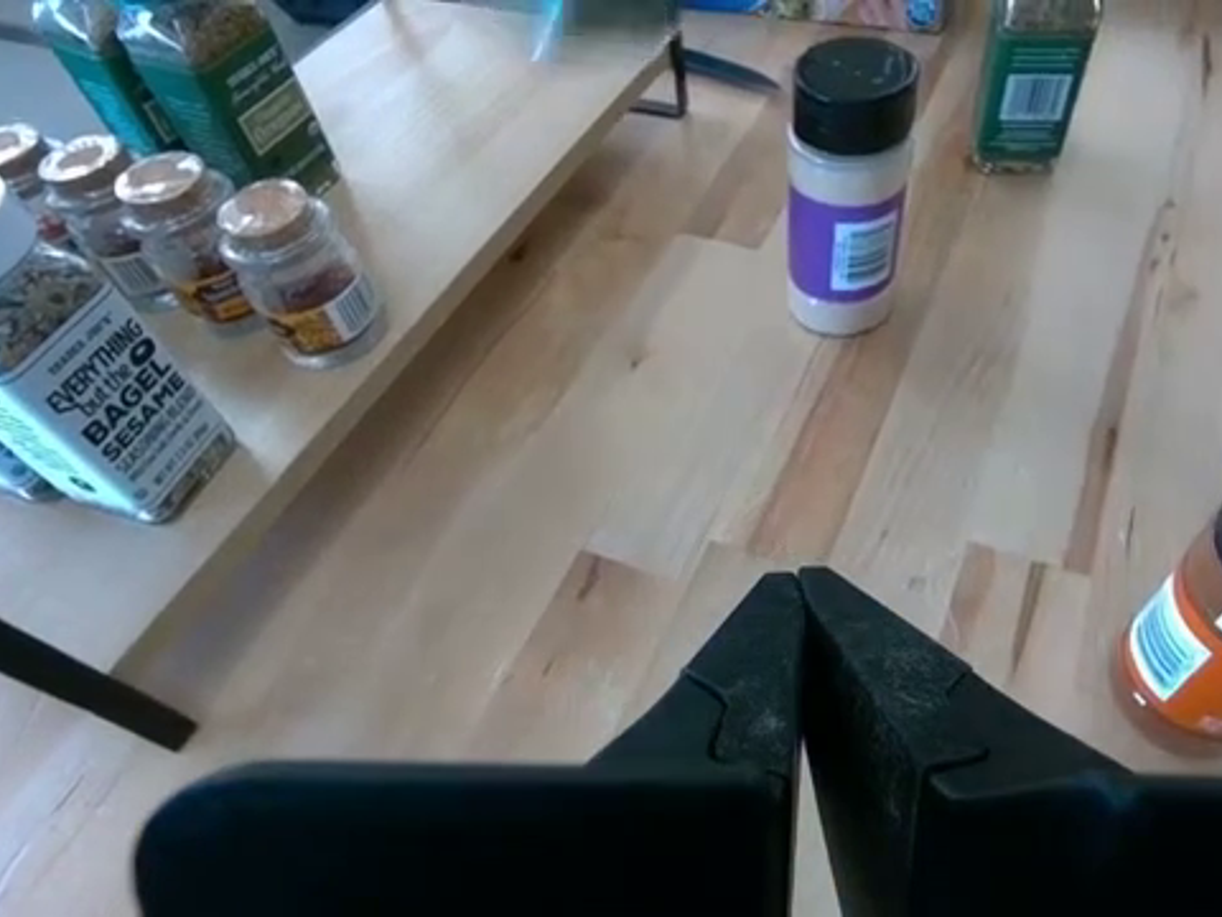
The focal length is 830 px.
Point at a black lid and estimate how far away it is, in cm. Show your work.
Position in the image: (854, 72)
Endpoints: (795, 96), (915, 96)
Size in pixels = 915 − 795 = 120 px
Physical size ≈ 4.2 cm
Distance = focal length × physical size / size in pixels = 830 × 4.2 / 120 = 29.1 cm
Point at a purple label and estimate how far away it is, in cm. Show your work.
Position in the image: (843, 238)
Endpoints: (789, 245), (896, 247)
Size in pixels = √((896 − 789)² + (247 − 245)²) = 107 px
Physical size ≈ 4.3 cm
Distance = focal length × physical size / size in pixels = 830 × 4.3 / 107 = 33.4 cm
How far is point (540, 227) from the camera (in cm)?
43.0
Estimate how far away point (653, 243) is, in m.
0.416
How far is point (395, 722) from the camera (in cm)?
27.5
